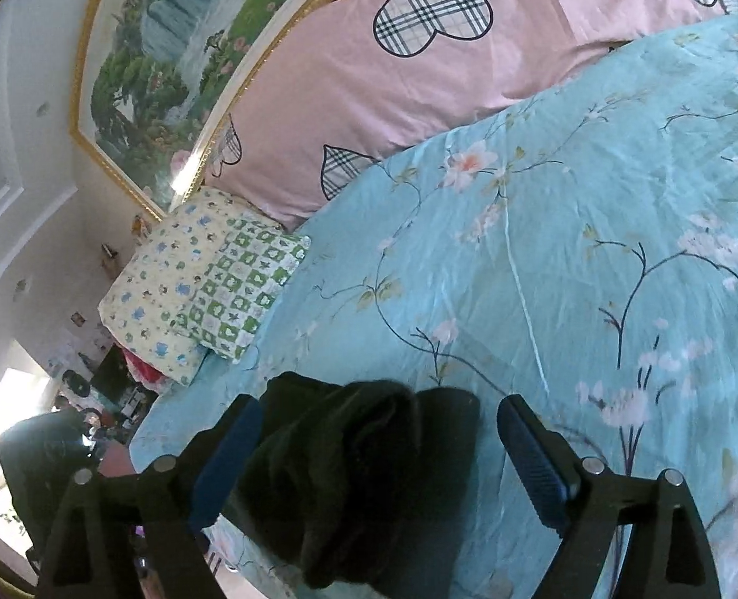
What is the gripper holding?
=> Nothing gripped
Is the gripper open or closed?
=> The gripper is open.
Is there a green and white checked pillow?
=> Yes, there is a green and white checked pillow on the bed.
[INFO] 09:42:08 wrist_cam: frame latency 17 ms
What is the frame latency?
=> 17 ms
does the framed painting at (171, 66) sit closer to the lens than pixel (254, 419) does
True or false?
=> false
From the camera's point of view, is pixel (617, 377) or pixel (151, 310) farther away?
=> pixel (151, 310)
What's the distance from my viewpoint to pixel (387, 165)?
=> 23.5 inches
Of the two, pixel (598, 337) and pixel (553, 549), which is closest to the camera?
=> pixel (553, 549)
